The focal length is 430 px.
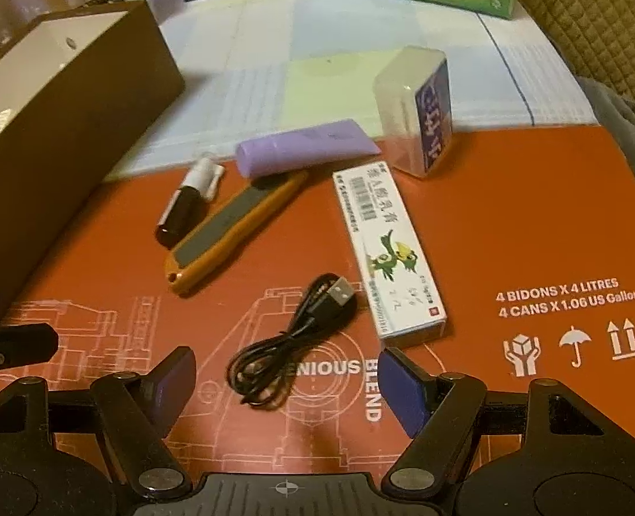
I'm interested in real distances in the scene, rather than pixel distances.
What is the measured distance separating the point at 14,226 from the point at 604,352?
1.491 feet

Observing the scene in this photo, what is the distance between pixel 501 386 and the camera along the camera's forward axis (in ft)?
0.733

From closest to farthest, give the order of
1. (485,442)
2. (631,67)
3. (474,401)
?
(474,401)
(485,442)
(631,67)

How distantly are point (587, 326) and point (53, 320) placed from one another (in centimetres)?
39.4

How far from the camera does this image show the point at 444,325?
0.235 meters

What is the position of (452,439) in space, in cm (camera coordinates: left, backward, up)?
(-2.5, -7.0, -3.3)

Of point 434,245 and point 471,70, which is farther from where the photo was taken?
point 471,70

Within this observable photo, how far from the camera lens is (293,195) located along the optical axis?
0.326 meters

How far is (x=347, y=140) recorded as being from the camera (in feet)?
1.069

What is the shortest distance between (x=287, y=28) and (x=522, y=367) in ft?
1.435

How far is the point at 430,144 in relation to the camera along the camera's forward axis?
0.290 metres

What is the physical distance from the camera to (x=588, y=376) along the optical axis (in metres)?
0.213

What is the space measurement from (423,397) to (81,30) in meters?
0.541

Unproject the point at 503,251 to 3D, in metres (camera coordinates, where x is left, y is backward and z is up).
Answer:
(-0.125, -0.268, 0.004)

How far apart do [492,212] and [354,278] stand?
0.360 ft

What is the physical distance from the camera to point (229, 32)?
1.577 feet

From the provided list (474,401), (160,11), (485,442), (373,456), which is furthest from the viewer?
(160,11)

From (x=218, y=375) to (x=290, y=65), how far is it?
0.320 m

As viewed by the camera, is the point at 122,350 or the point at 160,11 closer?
the point at 122,350

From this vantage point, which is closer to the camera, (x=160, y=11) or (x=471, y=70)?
(x=471, y=70)

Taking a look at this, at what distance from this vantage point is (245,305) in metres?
0.283

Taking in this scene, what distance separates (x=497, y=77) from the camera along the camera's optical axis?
35.6 cm

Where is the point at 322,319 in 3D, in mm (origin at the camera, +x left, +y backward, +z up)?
(-3, -251, -36)
